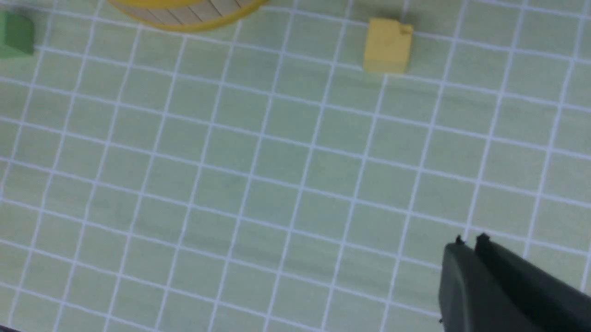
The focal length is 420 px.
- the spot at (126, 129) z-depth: 41 centimetres.
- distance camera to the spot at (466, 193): 35 centimetres.
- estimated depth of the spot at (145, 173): 40 centimetres.
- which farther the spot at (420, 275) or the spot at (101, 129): The spot at (101, 129).
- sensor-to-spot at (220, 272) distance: 38 centimetres.
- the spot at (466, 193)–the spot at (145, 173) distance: 29 centimetres.
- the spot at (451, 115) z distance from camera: 35 centimetres.
